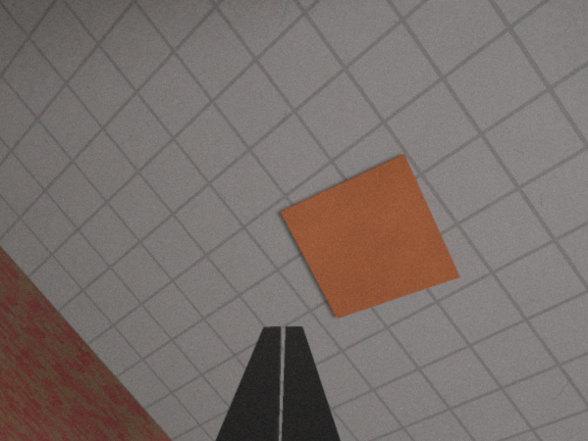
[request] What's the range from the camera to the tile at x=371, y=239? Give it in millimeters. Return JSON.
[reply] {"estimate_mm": 283}
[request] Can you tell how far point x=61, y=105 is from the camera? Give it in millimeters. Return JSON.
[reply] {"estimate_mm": 309}
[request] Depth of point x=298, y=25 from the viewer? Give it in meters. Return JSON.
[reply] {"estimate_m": 0.253}
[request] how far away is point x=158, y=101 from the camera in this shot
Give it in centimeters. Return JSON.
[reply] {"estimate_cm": 29.0}
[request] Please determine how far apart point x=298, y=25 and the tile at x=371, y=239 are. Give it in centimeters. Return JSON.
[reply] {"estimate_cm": 16.0}
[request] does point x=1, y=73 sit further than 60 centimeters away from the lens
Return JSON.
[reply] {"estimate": false}
